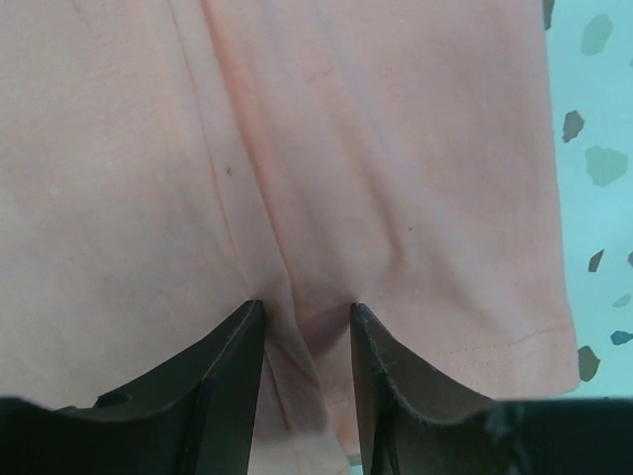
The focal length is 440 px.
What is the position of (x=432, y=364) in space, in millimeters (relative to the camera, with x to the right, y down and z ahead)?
(46, 50, 171)

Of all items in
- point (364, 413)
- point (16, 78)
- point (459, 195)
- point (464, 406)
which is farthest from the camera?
point (459, 195)

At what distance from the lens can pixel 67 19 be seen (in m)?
0.124

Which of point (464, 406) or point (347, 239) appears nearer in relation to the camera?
point (464, 406)

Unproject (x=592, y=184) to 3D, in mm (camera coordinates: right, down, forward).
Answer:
(107, -21, 164)

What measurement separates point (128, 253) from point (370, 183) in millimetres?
83

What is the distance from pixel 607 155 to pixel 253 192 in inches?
5.32

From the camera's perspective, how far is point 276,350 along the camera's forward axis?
158mm

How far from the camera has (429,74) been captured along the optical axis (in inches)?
5.67

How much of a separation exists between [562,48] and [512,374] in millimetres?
128

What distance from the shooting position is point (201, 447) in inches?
2.80

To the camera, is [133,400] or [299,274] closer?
[133,400]

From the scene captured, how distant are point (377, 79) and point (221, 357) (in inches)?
3.91

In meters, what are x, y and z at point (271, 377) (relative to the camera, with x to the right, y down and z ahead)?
(-0.017, 0.052, 0.161)

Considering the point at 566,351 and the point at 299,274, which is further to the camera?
the point at 566,351

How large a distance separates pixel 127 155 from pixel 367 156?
0.248 ft

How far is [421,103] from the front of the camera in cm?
14.6

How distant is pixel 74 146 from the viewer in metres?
0.133

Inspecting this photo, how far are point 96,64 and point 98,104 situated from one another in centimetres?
1.1

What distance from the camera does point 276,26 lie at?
5.11 inches

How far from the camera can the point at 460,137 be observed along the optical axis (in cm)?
15.0

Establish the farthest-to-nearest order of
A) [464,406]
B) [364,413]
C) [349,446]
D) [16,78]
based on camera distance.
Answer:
[349,446]
[16,78]
[364,413]
[464,406]

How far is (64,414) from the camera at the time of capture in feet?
0.132
